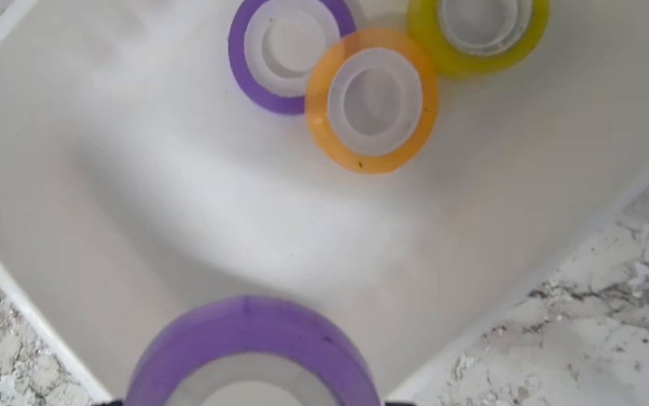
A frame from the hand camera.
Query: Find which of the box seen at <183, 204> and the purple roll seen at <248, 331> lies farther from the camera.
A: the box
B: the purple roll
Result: A
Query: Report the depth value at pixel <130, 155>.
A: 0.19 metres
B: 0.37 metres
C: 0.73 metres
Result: A
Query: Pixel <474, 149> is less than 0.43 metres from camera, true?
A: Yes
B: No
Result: A
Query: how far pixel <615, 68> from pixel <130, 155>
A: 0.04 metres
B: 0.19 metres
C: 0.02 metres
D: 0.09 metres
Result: B
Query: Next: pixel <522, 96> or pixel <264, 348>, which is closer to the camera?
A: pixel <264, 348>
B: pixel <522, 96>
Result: A
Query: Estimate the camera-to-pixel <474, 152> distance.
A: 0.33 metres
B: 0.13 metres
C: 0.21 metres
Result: C
